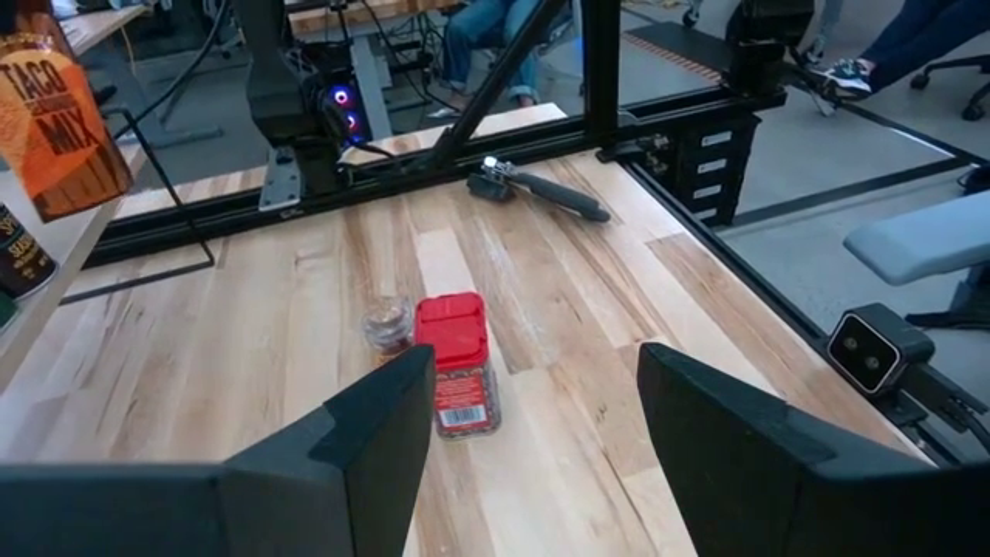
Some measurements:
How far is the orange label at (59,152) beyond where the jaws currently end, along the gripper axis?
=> Roughly 247 mm.
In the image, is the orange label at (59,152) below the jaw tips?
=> No.
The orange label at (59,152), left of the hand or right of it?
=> Left, judging by the image.
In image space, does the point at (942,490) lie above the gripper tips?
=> No.
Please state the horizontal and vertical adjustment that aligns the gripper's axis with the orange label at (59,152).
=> The gripper should go 308 mm left and 24 mm up.
